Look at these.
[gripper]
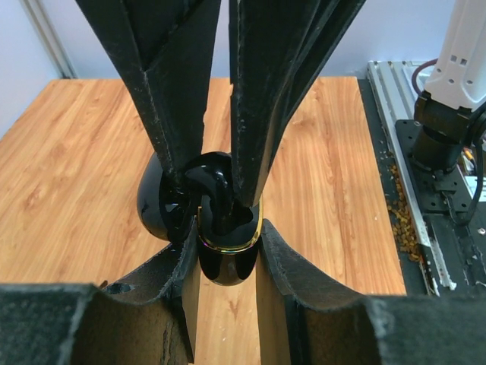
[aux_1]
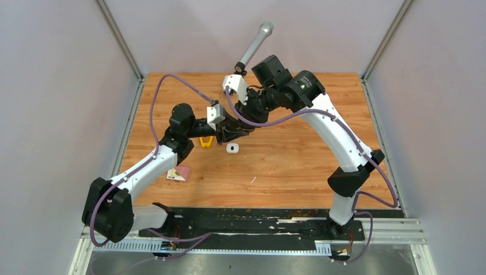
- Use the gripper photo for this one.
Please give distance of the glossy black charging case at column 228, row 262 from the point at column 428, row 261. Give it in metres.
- about 0.399 metres
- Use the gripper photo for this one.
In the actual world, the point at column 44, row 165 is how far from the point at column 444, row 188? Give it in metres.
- about 0.655 metres
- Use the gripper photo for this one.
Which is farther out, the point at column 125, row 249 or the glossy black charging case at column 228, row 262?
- the point at column 125, row 249
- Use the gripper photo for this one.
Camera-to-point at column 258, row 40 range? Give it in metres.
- about 0.065 metres
